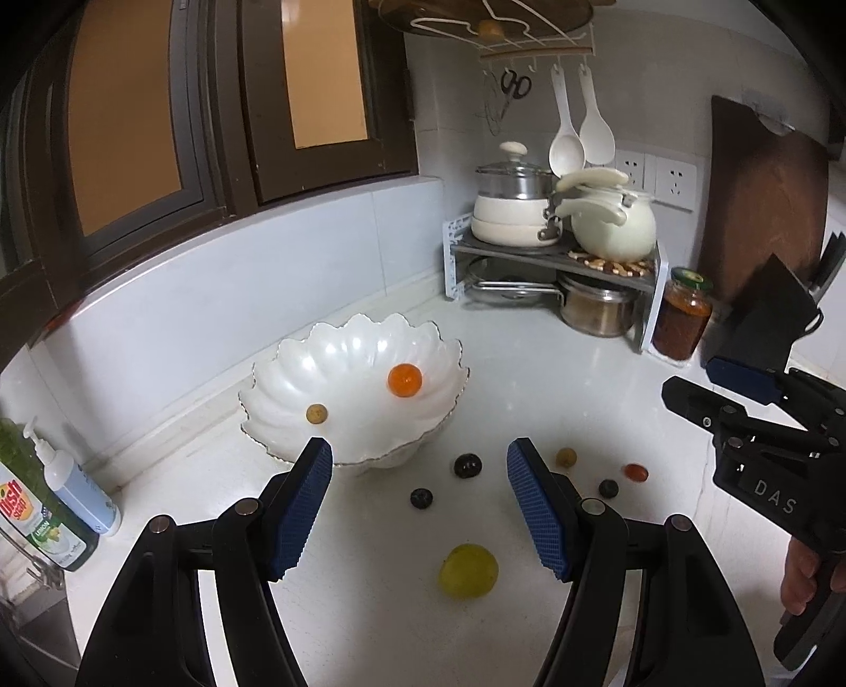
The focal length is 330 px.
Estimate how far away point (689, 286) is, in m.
0.368
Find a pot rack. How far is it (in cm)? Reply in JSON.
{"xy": [555, 254], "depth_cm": 50.3}
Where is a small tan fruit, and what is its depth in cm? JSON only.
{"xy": [316, 414], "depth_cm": 38.8}
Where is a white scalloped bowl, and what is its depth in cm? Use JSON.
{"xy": [296, 370], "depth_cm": 45.2}
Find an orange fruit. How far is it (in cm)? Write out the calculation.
Location: (405, 379)
Endpoints: (387, 380), (423, 380)
Apparent size = 423 − 387 = 36 px
Real size ≈ 4.6 cm
Distance = focal length × real size ÷ apparent size = 330 × 4.6 ÷ 36 = 42.2 cm
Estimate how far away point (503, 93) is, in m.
0.448
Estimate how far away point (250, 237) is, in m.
0.382
